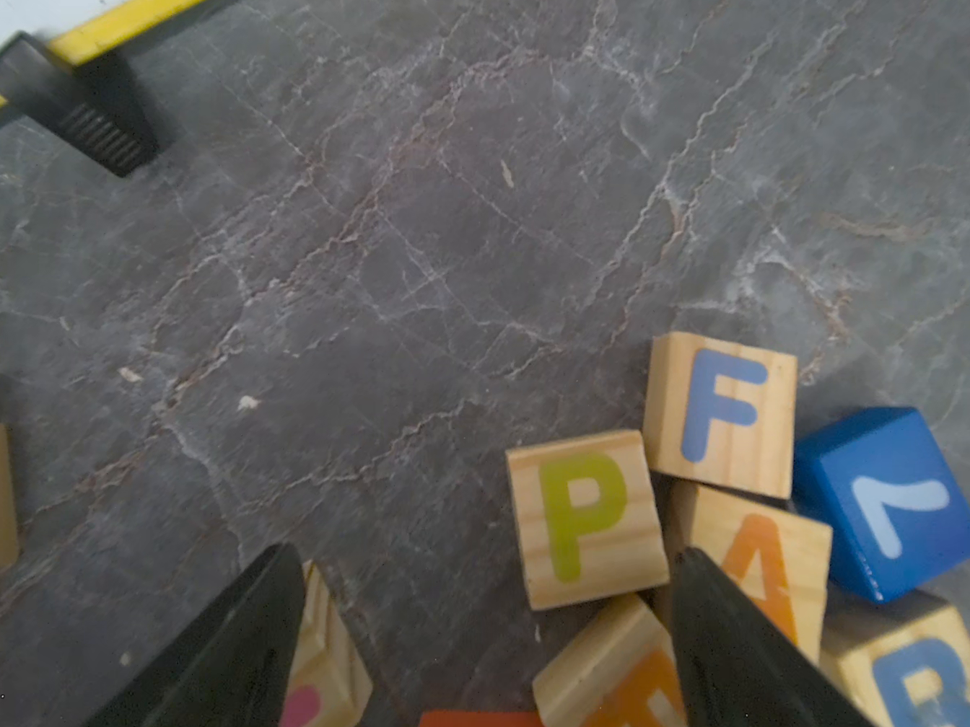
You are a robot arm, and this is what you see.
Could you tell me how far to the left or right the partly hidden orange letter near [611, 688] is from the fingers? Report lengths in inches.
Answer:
right by 1.0
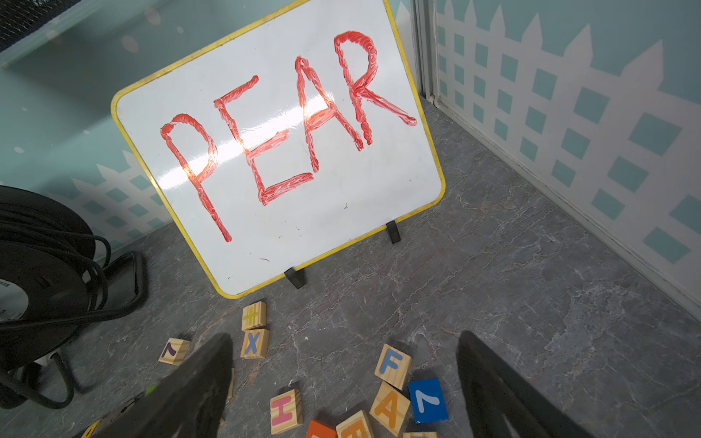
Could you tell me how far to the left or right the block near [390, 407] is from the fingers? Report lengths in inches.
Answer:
right by 1.7
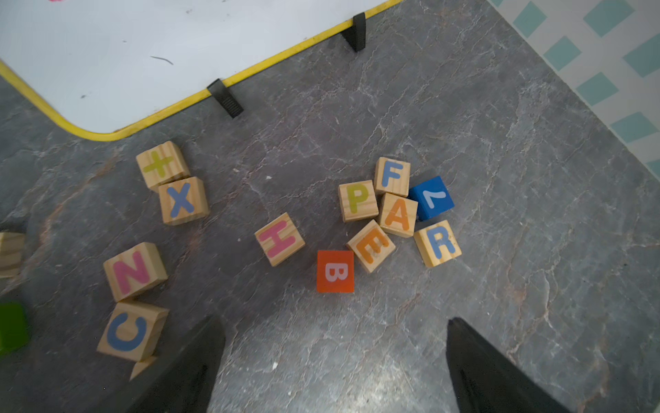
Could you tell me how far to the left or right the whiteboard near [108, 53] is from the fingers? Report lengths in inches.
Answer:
left by 5.8
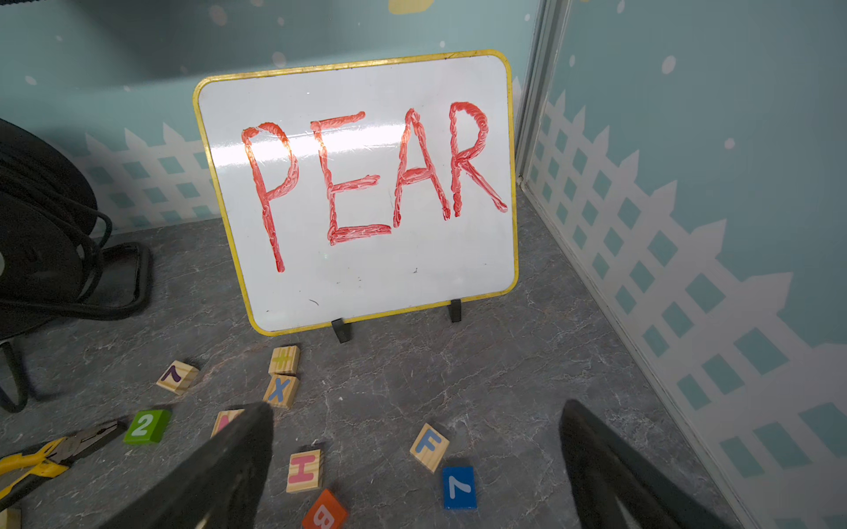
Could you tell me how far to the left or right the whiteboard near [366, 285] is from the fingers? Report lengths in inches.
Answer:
left by 2.6
